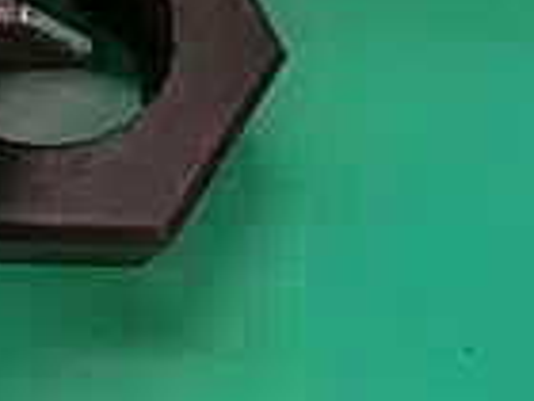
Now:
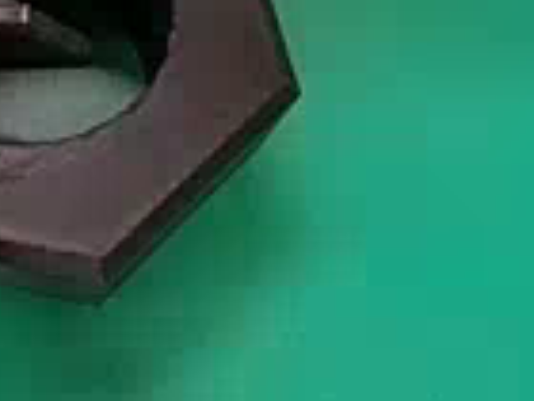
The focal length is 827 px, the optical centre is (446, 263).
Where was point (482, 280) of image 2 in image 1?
[380, 269]
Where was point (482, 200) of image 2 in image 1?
[383, 195]
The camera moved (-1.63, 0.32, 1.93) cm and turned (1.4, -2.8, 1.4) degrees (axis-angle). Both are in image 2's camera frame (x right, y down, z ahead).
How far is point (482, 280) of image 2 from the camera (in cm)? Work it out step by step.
Same point in image 1: (380, 269)
Lens distortion: small
With the camera's turn undone = (380, 269) rotated by (-1.4, 2.8, -1.4) degrees = (421, 290)
Disparity in x = 421 - 482 = -61 px
Pixels from centre = 421 - 446 = -25 px
Depth = (focal length · move right - pixels from centre · move ahead) / disparity = (827 · (-1.63) - (-25) · 1.93) / (-61) = (-1348.01 - (-48.25)) / (-61) = -1299.76 / (-61) = 21.3 cm
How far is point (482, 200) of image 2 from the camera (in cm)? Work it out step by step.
Same point in image 1: (383, 195)
Lens distortion: small
With the camera's turn undone = (383, 195) rotated by (-1.4, 2.8, -1.4) degrees = (422, 217)
Disparity in x = 422 - 482 = -60 px
Pixels from centre = 422 - 446 = -24 px
Depth = (focal length · move right - pixels from centre · move ahead) / disparity = (827 · (-1.63) - (-24) · 1.93) / (-60) = (-1348.01 - (-46.32)) / (-60) = -1301.69 / (-60) = 21.7 cm
